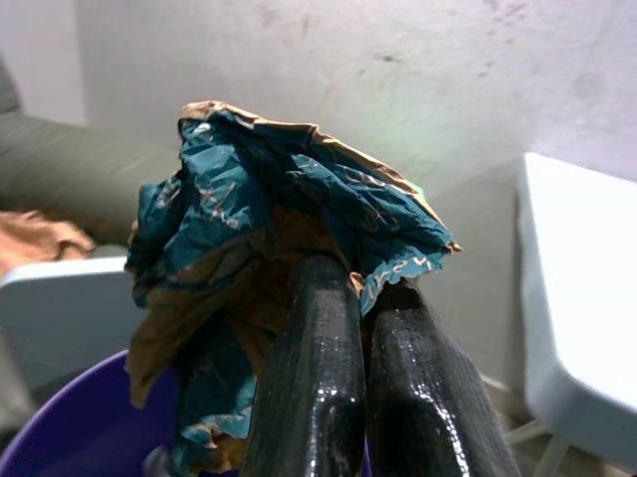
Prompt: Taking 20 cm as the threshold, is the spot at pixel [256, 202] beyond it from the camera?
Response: no

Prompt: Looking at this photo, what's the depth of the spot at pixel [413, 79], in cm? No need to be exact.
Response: That's 90 cm.

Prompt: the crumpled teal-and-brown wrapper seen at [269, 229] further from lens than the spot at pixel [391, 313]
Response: yes

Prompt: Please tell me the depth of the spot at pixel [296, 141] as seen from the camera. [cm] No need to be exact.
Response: Roughly 11 cm from the viewpoint.

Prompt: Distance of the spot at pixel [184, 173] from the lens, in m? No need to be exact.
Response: 0.11 m from the camera.

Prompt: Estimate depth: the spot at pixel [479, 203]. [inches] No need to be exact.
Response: Its depth is about 38 in.

